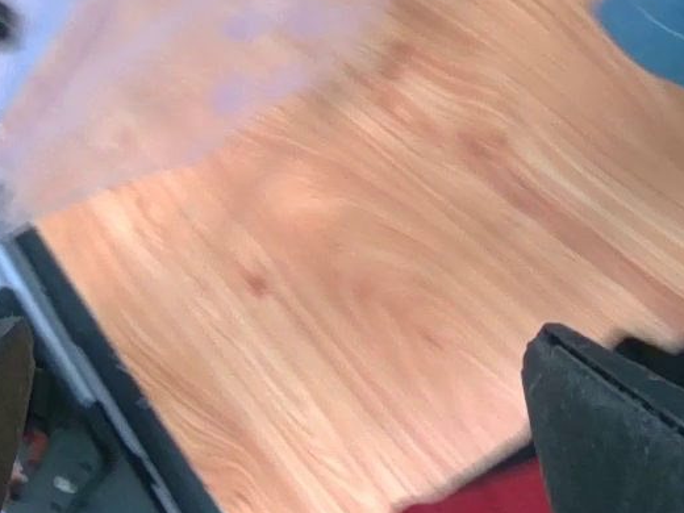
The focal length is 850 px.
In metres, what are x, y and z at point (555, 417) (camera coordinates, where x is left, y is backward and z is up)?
(-0.033, -0.137, -0.025)

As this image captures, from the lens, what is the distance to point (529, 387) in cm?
15.3

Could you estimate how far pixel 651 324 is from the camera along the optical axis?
41.9cm

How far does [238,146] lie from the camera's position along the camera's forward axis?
0.587 meters

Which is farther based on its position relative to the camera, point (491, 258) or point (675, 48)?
point (491, 258)

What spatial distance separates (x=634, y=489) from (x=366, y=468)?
15.24 inches

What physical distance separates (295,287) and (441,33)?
180mm

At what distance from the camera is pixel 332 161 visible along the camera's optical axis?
541 mm

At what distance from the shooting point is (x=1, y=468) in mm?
131

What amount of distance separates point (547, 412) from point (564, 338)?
0.014 m

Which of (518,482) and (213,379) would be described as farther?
(213,379)

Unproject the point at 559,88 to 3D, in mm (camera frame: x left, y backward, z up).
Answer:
(-117, -470, 91)

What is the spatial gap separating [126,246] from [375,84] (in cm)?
22.6

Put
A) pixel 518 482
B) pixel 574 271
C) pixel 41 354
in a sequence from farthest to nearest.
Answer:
pixel 41 354 → pixel 574 271 → pixel 518 482

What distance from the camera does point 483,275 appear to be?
47.0 centimetres

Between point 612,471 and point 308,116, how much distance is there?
1.526 feet

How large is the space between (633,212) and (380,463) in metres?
0.190

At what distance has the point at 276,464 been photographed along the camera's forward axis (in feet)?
1.687

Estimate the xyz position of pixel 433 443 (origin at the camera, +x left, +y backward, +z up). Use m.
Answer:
(-0.048, -0.464, -0.101)

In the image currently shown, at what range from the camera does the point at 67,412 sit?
608 mm

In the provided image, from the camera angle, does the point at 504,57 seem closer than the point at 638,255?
No

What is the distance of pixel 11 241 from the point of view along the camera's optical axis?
2.311 feet

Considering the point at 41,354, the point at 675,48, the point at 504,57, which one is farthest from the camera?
the point at 41,354
